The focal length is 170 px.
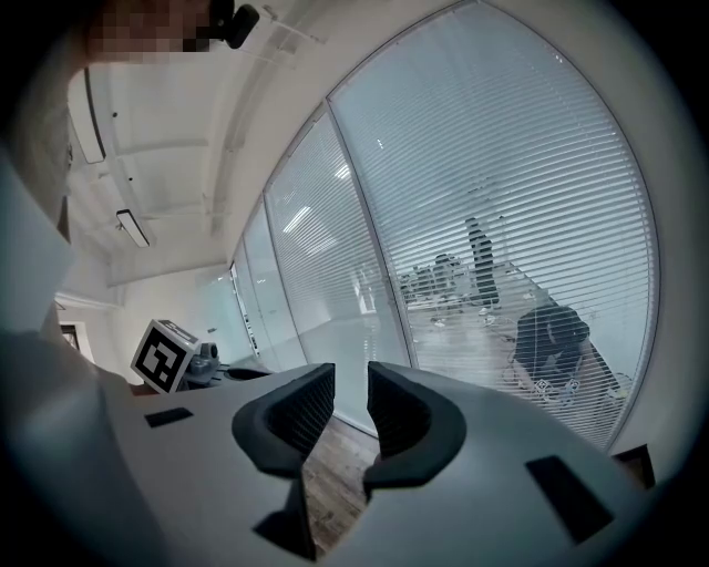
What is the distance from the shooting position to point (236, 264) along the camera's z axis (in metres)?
3.019

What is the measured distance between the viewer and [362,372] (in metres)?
1.033

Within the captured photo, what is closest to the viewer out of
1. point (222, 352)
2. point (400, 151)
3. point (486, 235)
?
point (486, 235)

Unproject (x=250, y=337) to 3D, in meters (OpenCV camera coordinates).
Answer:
(-2.566, 1.451, 3.672)

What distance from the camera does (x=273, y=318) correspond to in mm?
1978

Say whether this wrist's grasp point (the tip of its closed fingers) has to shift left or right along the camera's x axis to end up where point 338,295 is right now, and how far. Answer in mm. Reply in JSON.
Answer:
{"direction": "left", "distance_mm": 90}

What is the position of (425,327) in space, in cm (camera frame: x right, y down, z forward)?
(32.5, 21.6, 70.2)

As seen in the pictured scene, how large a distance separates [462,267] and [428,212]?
0.255 metres

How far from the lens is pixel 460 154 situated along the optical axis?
1.545 ft

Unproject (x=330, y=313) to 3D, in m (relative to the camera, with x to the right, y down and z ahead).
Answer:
(-0.160, 0.241, 1.138)

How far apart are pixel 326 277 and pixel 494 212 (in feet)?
3.125

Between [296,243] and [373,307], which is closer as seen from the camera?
[373,307]

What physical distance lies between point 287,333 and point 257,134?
241.5cm

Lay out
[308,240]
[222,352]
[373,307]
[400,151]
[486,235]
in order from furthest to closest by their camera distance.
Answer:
[222,352] > [308,240] > [373,307] > [400,151] > [486,235]

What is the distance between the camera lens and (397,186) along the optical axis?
667 mm

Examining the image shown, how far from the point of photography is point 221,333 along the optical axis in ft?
10.614

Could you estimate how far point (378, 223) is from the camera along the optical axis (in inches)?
30.22

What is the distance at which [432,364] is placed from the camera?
701 mm

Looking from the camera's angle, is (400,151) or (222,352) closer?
(400,151)

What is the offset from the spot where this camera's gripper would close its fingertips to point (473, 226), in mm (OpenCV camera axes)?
(436, -242, 404)

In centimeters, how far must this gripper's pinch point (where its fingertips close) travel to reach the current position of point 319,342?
132.8

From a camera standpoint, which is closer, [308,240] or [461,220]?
[461,220]

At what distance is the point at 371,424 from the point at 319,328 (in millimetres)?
903

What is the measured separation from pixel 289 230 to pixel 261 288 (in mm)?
1156

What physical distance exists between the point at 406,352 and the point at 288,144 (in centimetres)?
172.3

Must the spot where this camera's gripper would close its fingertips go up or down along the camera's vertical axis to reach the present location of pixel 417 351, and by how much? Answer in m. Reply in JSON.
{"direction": "down", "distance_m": 0.299}

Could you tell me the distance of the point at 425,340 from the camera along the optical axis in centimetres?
70.9
